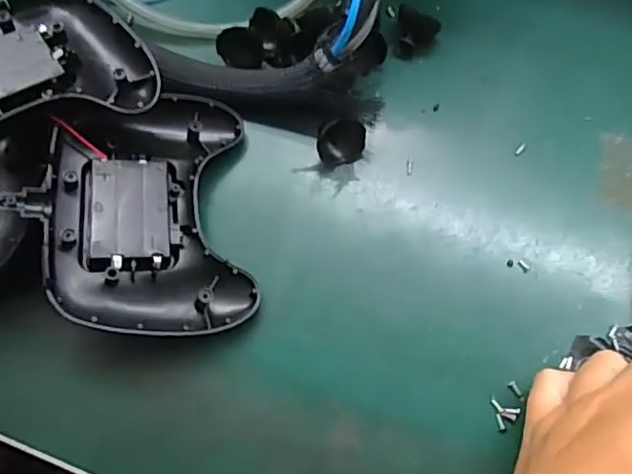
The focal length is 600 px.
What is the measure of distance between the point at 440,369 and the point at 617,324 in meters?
0.088

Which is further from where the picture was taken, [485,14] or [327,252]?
[485,14]

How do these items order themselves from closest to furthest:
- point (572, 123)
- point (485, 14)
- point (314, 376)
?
1. point (314, 376)
2. point (572, 123)
3. point (485, 14)

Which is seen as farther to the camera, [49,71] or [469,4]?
[469,4]

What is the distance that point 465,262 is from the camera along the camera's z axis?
289 mm

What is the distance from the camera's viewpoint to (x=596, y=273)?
28.7 cm

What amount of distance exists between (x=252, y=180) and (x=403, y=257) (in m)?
0.088

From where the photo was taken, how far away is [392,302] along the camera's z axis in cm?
28.1

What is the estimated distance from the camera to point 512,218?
29.8cm

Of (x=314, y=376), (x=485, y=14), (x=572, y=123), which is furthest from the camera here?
(x=485, y=14)

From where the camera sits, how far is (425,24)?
12.94 inches

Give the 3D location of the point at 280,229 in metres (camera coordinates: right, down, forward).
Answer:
(-0.017, -0.004, 0.302)

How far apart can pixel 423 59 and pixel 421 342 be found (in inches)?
6.42

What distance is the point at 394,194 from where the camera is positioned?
0.304m

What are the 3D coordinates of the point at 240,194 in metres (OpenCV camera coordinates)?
(-0.038, -0.022, 0.310)

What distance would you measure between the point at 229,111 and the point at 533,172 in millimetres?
163

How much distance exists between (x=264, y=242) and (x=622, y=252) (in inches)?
6.98

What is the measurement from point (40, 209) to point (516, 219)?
0.225m

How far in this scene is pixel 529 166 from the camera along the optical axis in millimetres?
307

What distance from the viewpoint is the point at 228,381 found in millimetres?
276

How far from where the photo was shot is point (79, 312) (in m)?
0.259

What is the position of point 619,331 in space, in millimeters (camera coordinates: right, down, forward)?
(142, 44, 278)

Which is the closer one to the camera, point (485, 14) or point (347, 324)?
point (347, 324)
